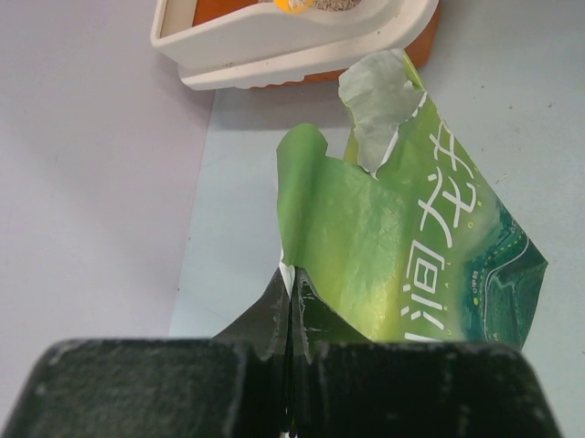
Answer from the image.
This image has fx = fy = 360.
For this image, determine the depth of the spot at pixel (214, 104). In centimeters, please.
65.9 cm
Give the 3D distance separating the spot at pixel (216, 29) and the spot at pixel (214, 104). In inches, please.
10.5 in
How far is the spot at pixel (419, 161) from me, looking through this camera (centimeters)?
20.1 cm
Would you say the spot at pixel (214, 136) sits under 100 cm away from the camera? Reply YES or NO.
YES
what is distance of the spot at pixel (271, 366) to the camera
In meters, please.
0.044 m
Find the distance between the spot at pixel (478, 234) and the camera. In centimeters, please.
22.9 cm
